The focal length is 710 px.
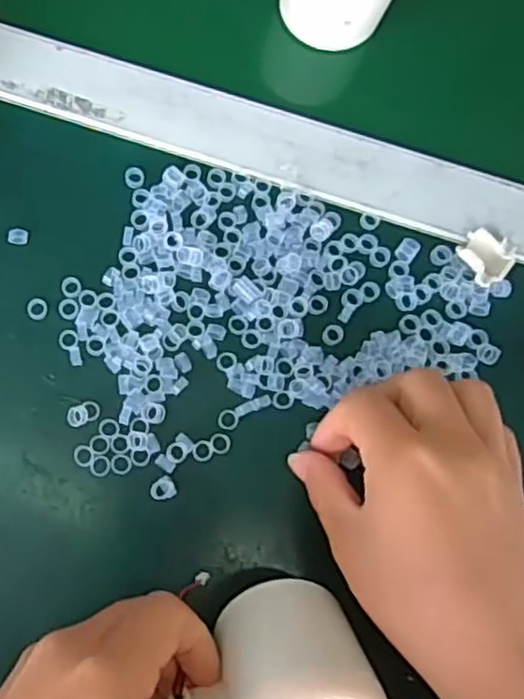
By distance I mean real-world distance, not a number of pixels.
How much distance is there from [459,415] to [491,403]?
0.061 feet

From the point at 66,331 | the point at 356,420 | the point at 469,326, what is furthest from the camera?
the point at 469,326

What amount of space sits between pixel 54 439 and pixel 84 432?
0.014m

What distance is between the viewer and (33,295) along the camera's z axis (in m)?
0.328

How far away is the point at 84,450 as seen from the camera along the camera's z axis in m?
0.319

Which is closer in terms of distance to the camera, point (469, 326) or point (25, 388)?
point (25, 388)

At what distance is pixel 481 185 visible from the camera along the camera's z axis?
38.3 centimetres

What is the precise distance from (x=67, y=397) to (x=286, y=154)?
165mm

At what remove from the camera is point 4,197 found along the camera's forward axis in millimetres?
337

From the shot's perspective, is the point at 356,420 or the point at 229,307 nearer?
the point at 356,420

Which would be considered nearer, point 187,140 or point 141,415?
point 141,415

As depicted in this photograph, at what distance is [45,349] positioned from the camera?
32.5cm

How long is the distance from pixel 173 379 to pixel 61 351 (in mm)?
55

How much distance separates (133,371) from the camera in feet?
1.076

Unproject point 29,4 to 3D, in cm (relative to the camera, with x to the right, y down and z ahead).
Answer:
(-21.6, -32.1, 63.2)

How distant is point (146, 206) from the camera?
0.347 m

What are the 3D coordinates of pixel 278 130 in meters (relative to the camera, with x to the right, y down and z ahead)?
(0.007, -0.112, 0.369)

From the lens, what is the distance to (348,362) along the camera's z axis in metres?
0.349

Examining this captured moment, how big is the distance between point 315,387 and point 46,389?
0.125m

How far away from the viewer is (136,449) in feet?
1.057

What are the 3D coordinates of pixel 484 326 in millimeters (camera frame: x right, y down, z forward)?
(104, -11, 366)

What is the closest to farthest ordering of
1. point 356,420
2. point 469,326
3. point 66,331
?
point 356,420, point 66,331, point 469,326
